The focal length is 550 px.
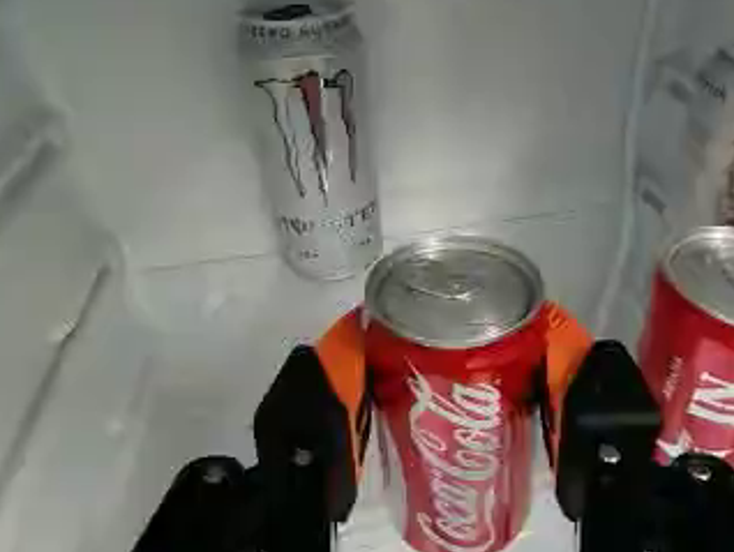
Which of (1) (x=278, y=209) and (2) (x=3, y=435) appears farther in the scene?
(1) (x=278, y=209)

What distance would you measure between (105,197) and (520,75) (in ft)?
0.910

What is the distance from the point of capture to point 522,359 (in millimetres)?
139

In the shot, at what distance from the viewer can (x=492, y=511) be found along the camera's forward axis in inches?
6.41

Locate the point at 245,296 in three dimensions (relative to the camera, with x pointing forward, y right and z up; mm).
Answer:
(410, -83, -14)

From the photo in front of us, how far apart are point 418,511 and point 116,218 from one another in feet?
0.983

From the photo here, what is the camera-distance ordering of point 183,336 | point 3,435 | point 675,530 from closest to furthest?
point 675,530
point 3,435
point 183,336

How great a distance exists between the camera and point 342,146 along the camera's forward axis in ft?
0.978

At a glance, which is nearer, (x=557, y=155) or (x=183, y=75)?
(x=183, y=75)

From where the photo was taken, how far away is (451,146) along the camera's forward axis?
368 mm

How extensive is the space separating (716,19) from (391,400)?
29.3cm

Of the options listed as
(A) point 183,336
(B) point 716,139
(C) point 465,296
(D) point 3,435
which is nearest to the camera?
(C) point 465,296

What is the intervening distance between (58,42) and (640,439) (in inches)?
13.52

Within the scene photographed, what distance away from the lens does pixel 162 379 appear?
43.4cm

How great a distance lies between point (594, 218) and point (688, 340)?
25.2cm

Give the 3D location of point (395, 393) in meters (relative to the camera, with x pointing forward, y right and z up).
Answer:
(0.148, 0.008, -0.031)

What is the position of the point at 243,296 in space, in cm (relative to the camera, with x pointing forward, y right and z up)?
(41.0, -8.4, -1.4)

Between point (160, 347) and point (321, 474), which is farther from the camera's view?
point (160, 347)

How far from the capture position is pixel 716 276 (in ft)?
0.577

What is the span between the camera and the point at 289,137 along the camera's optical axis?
0.291 meters

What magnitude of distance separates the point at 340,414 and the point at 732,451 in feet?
0.504

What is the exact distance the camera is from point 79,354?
338 mm

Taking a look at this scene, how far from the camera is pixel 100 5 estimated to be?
30.8 centimetres
